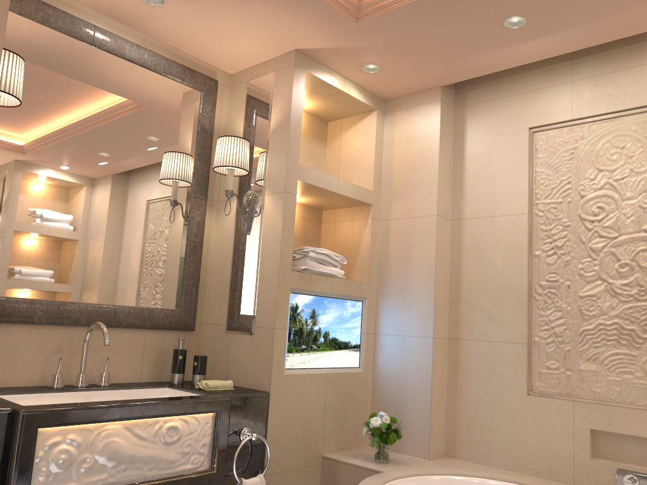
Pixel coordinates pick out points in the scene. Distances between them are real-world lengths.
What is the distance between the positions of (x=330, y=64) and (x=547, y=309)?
1.63m

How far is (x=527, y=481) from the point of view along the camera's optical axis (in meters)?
2.48

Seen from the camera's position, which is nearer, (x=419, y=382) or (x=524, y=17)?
(x=524, y=17)

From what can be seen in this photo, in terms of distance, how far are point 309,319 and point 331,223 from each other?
0.78 meters

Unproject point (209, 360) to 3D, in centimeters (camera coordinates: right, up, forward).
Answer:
(-58, -60, 283)

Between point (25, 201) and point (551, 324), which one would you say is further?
point (551, 324)

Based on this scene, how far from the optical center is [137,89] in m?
2.62

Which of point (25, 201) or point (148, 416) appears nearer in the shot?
point (148, 416)

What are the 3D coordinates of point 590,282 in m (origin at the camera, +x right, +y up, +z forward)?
(1.22, -0.18, 2.57)

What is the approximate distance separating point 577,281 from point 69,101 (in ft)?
7.87

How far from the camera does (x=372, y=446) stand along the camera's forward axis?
265 centimetres

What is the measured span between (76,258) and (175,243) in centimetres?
49

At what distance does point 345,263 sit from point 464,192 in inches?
29.6

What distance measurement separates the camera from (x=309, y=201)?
318 centimetres

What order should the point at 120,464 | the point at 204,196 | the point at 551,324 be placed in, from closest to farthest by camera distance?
1. the point at 120,464
2. the point at 551,324
3. the point at 204,196

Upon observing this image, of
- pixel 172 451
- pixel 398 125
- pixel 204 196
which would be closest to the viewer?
pixel 172 451

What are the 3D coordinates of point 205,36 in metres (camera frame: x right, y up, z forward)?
(-0.57, 0.99, 2.69)

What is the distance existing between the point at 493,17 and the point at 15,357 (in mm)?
2384

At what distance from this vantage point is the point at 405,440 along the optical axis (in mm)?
2876

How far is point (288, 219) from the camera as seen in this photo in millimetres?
2653

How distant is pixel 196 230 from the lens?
2806mm

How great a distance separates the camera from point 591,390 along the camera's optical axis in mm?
2495

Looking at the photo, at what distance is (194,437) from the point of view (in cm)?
217
